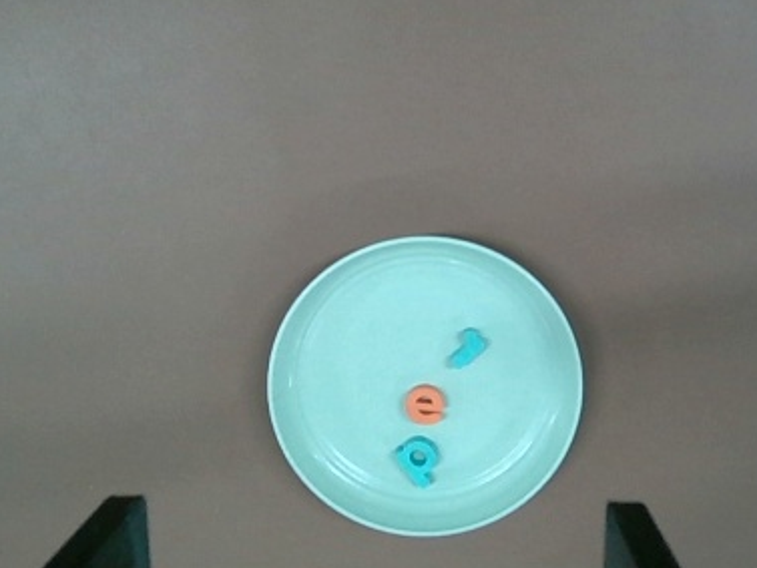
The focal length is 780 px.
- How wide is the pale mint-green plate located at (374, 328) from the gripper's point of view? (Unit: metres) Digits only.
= 0.197
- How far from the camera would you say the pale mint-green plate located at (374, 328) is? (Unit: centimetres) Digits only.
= 50.2
